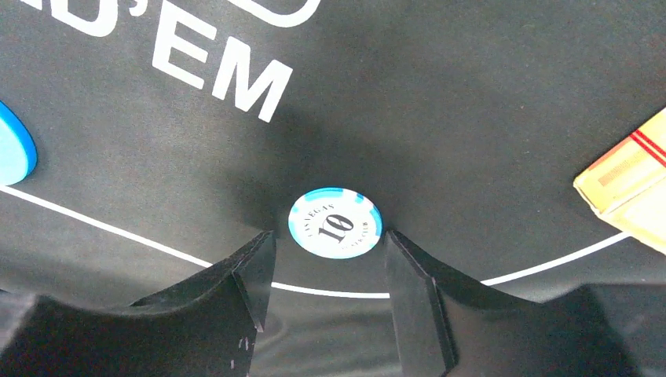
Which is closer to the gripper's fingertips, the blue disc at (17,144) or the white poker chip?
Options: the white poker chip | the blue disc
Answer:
the white poker chip
